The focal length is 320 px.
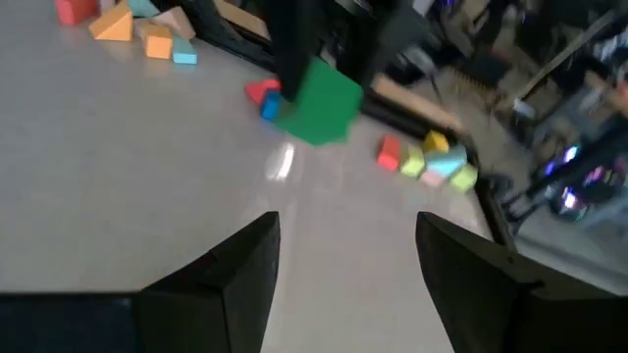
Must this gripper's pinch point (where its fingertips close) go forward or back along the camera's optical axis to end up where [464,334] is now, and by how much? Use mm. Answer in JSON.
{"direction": "back", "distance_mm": 32}

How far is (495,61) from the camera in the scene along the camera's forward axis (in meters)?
3.17

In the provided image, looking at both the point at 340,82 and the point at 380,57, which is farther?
the point at 380,57

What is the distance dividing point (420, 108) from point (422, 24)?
0.49m

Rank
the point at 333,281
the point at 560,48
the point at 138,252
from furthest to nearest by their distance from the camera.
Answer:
the point at 560,48 > the point at 333,281 > the point at 138,252

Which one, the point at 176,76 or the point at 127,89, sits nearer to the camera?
the point at 127,89

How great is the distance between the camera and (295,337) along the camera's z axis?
265 millimetres

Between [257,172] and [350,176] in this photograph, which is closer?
[257,172]

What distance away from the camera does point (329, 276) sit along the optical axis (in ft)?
1.04

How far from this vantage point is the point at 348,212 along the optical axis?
0.39m

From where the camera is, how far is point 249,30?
1.793 feet

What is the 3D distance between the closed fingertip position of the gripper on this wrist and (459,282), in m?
0.04

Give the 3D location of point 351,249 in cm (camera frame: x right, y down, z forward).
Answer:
(4.2, 8.2, 35.2)

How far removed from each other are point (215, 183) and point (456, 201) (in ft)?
1.23

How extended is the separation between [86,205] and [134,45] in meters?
0.26

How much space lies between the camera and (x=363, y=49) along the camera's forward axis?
0.19 m

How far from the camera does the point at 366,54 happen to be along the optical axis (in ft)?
0.61

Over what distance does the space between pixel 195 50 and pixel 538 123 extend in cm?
339.4

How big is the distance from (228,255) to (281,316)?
0.738ft

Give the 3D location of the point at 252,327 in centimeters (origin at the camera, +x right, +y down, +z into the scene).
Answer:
(-1.5, 3.8, 7.9)

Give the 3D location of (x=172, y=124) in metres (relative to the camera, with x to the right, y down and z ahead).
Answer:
(-0.160, -0.058, 0.360)

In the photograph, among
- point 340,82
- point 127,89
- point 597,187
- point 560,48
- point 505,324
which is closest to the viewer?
point 505,324

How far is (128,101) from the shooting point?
1.160 ft

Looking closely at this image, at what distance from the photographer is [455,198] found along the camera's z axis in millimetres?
511

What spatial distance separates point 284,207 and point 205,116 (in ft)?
0.50

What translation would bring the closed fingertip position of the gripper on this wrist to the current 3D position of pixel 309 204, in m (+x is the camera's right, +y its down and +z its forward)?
(-0.015, 0.015, 0.260)

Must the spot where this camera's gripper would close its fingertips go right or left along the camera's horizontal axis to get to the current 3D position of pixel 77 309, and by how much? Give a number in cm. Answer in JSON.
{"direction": "left", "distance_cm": 3.6}
